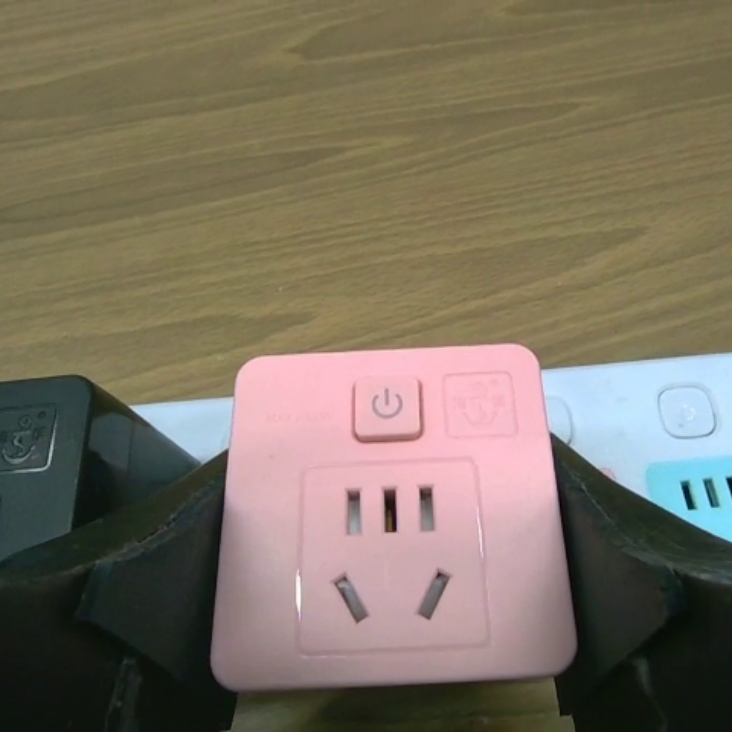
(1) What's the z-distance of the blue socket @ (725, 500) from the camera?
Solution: 15.2 centimeters
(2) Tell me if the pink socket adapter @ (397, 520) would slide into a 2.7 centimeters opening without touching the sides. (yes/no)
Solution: No
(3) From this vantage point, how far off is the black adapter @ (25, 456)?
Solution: 10.3 centimeters
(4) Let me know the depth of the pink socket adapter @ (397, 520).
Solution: 10.9 centimeters
